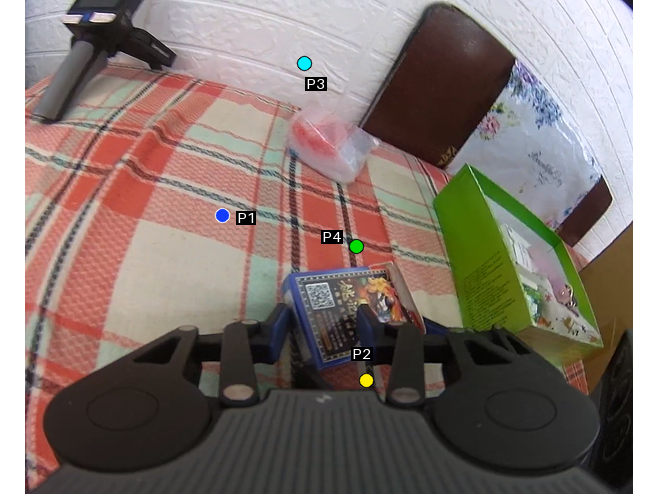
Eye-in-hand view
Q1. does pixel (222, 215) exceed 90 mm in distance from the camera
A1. Yes.

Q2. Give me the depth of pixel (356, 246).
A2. About 228 mm.

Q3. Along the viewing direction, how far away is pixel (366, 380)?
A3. I'd say 160 mm.

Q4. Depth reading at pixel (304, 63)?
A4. It's 333 mm away.

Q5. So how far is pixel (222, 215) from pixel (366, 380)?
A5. Close to 145 mm.

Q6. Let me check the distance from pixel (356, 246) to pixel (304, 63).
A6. The distance is about 278 mm.

